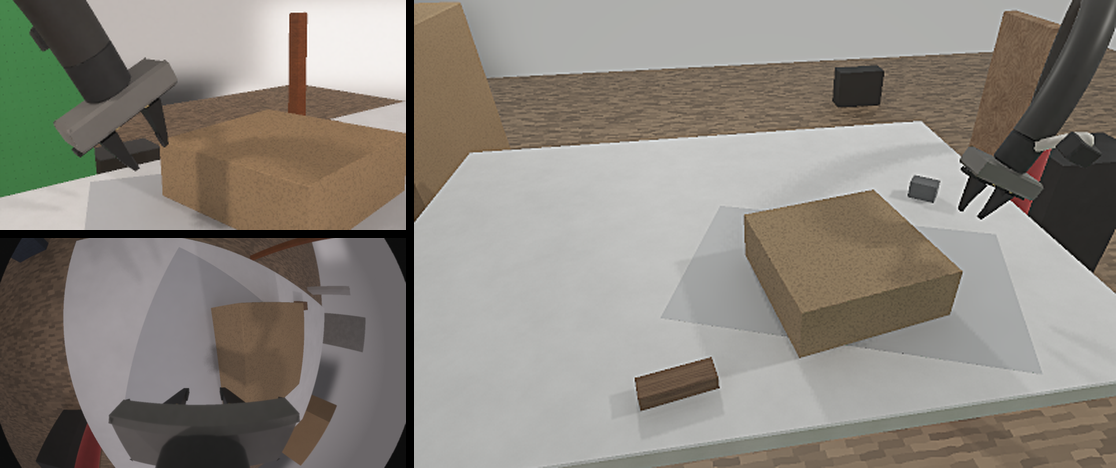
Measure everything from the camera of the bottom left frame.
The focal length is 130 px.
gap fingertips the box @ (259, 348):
0.108 m
